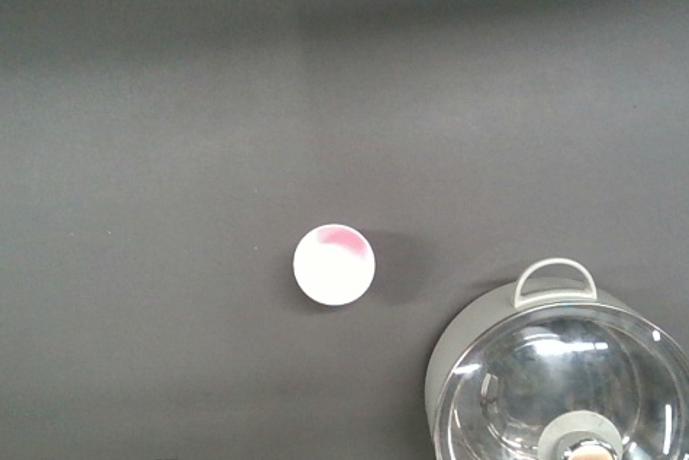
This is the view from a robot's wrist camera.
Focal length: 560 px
A gripper closing on the cup needs an opening of about 83 mm.
The depth of the cup is 585 mm.
